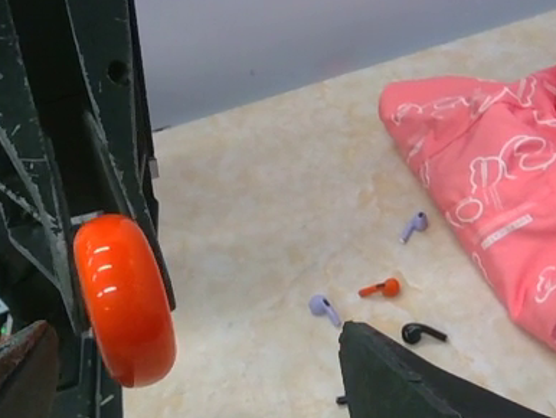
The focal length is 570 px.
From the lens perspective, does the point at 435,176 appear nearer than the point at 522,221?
No

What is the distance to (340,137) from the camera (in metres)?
0.624

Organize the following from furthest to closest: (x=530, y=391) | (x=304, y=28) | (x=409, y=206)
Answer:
1. (x=304, y=28)
2. (x=409, y=206)
3. (x=530, y=391)

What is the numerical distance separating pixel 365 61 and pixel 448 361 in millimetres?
476

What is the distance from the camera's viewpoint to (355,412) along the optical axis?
134mm

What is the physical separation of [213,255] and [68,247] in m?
0.375

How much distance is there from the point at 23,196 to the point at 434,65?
0.575m

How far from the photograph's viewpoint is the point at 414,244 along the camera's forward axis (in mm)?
503

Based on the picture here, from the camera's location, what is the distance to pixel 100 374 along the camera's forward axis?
472 mm

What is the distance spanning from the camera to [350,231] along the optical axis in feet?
1.731

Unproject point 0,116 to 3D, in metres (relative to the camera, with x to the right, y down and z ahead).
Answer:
(-0.088, -0.030, 0.173)

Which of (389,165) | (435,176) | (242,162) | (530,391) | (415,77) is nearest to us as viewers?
(530,391)

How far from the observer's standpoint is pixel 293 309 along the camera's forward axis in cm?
47.8

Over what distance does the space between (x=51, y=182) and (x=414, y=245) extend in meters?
0.382

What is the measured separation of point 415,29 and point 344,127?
220 millimetres

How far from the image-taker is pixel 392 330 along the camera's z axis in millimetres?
447

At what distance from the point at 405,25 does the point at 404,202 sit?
12.59 inches

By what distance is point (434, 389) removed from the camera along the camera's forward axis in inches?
3.84

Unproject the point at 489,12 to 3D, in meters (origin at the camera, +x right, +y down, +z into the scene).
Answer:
(0.267, -0.249, 0.772)

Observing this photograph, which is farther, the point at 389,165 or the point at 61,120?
the point at 389,165

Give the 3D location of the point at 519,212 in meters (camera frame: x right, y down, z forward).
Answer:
(0.174, 0.004, 0.430)

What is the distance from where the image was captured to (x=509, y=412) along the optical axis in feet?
0.290

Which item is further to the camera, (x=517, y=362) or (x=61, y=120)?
(x=517, y=362)
